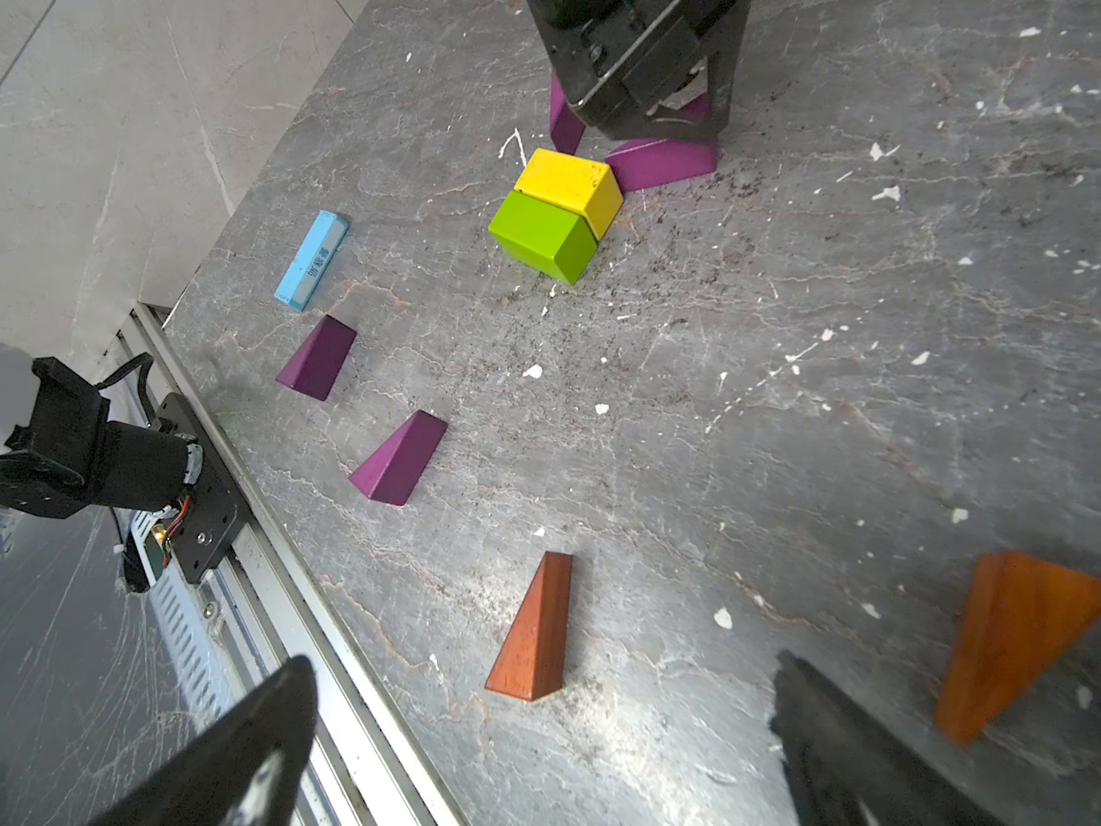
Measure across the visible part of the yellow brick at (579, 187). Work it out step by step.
Actual size ≈ 6.4 cm
Edges: (531, 158), (617, 211)
Size in pixels = √((617 - 531)² + (211 - 158)²) = 101 px
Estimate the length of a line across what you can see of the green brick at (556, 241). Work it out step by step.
Actual size ≈ 6.6 cm
Edges: (496, 214), (592, 257)
Size in pixels = √((592 - 496)² + (257 - 214)²) = 105 px
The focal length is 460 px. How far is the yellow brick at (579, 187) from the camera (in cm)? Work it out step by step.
Distance = focal length · actual size / size in pixels = 460 · 6.4 / 101 = 29.1 cm
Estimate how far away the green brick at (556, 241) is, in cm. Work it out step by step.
Distance = focal length · actual size / size in pixels = 460 · 6.6 / 105 = 28.9 cm
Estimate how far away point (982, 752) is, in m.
0.158
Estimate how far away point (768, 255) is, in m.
0.241
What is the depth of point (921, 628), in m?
0.174
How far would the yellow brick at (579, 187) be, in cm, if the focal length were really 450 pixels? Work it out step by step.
Distance = focal length · actual size / size in pixels = 450 · 6.4 / 101 = 28.5 cm
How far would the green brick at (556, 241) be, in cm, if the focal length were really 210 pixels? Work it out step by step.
Distance = focal length · actual size / size in pixels = 210 · 6.6 / 105 = 13.2 cm
